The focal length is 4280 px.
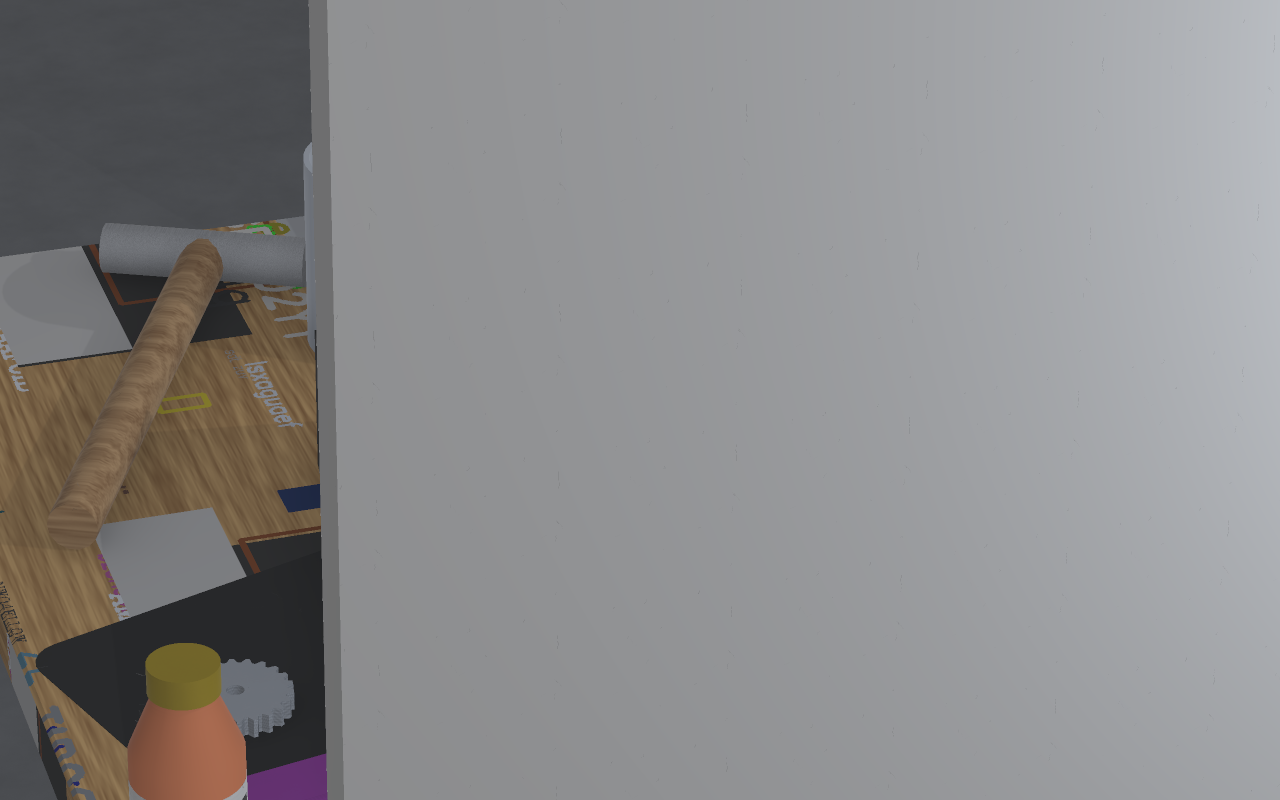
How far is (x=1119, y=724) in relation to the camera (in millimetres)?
1372

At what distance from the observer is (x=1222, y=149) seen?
128.1cm

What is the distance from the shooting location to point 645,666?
1.30 m

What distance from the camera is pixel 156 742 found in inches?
67.17

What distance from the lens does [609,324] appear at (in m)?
1.24

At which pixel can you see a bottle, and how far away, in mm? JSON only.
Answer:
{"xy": [186, 731], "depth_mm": 1703}

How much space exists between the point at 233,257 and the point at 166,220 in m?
1.80

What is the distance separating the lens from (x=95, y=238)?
4.01m

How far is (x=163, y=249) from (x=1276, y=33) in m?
1.10

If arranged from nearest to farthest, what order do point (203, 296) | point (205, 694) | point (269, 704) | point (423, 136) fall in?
point (423, 136)
point (205, 694)
point (269, 704)
point (203, 296)

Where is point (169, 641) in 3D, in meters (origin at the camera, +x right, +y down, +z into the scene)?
(-0.217, 0.111, 1.968)

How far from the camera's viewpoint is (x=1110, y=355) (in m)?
1.30

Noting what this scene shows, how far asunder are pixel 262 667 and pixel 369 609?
26.92 inches

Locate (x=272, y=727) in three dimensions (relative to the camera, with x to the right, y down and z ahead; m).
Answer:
(-0.163, 0.146, 1.902)

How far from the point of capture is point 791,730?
4.363 feet

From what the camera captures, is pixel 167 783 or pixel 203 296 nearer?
pixel 167 783

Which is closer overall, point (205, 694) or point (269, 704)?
point (205, 694)

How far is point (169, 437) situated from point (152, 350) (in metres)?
0.05
